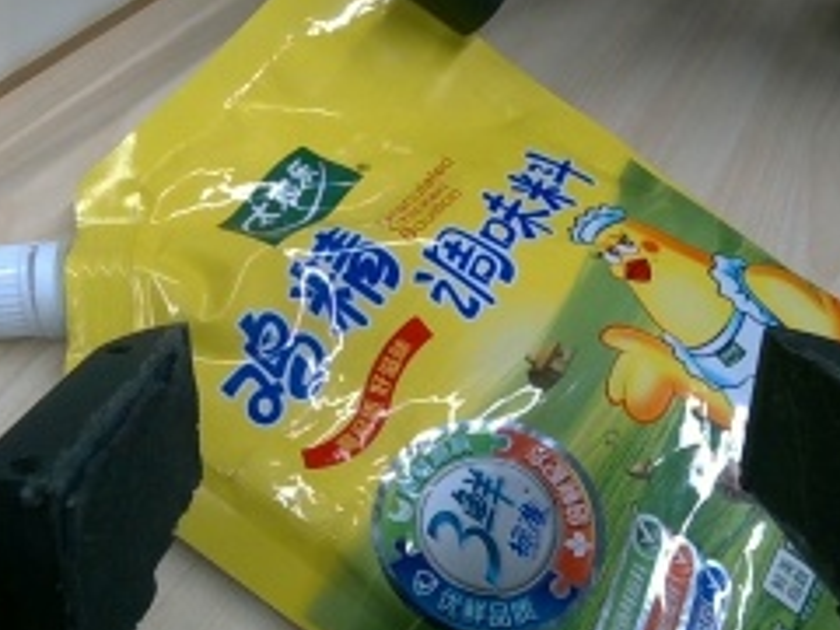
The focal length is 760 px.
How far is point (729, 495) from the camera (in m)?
0.146
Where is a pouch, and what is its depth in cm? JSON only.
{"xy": [488, 337], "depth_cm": 16.2}
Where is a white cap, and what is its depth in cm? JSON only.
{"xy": [12, 292], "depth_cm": 15.7}
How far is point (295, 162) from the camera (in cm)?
18.9
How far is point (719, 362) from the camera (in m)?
0.163
